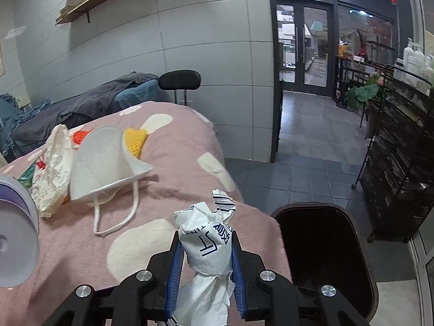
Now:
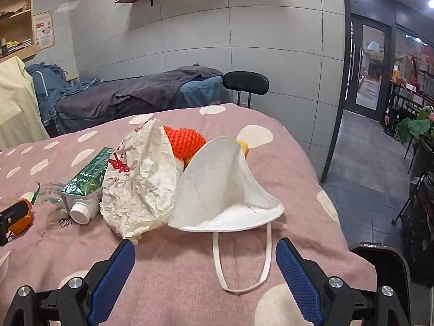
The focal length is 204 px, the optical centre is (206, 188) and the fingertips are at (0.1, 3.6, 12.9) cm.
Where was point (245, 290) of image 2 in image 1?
[106, 231]
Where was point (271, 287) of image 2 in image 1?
[128, 229]
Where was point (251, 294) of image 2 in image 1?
[112, 234]
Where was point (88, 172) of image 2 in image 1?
[25, 176]
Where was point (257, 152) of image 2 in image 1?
[155, 135]
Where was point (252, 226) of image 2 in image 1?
[114, 184]
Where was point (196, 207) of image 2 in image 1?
[92, 183]
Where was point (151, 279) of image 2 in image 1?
[57, 239]
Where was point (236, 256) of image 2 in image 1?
[113, 212]
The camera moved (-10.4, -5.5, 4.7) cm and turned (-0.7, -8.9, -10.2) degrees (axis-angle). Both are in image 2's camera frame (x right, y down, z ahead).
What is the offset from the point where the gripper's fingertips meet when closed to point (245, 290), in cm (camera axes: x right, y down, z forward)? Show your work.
In image 1: (106, 231)
Lens distortion: too large to triangulate
Depth ~ 14.5 cm
Right of the camera ~ 3.1 cm
Down from the camera ~ 8.1 cm
From the fingertips = (right, down, depth) - fingertips = (3.1, 8.1, 14.5) - (0.1, 3.6, 12.9) = (3.0, 4.5, 1.6) cm
Between the fingers? no
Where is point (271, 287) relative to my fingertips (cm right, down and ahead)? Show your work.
In image 1: (128, 229)
Lens distortion: too large to triangulate
Depth ~ 14.4 cm
Right of the camera ~ 5.2 cm
Down from the camera ~ 8.0 cm
From the fingertips = (right, down, depth) - fingertips = (5.2, 8.0, 14.4) - (0.1, 3.6, 12.9) = (5.1, 4.4, 1.5) cm
Between the fingers? no
